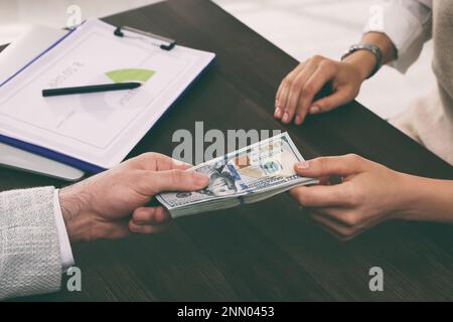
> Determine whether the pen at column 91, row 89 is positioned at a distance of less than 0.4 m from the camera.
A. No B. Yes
A. No
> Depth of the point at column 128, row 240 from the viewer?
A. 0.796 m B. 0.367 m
A. 0.796 m
